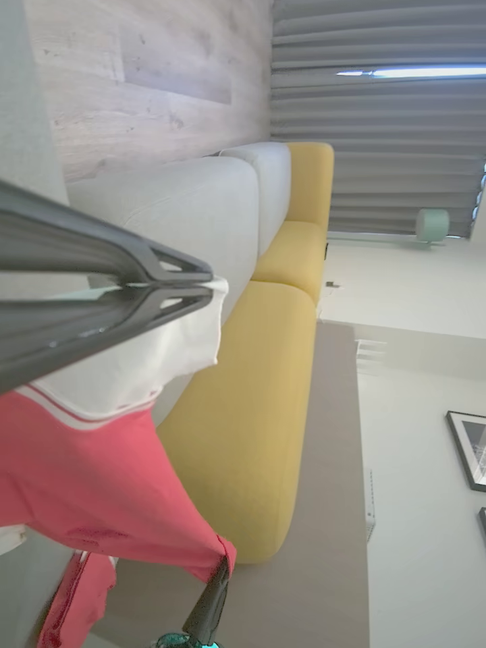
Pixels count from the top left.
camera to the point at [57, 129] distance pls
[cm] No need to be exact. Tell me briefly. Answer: Estimated at 75 cm.
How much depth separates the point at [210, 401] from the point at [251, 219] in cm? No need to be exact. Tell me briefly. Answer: by 34 cm
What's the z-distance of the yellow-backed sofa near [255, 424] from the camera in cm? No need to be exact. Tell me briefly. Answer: It's about 92 cm away.
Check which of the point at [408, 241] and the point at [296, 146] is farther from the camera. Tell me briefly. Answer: The point at [408, 241] is further away.
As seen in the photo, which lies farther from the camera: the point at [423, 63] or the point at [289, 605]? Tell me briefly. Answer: the point at [423, 63]
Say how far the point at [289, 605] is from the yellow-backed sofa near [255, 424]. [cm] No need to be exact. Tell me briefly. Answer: Straight line: 42 cm.
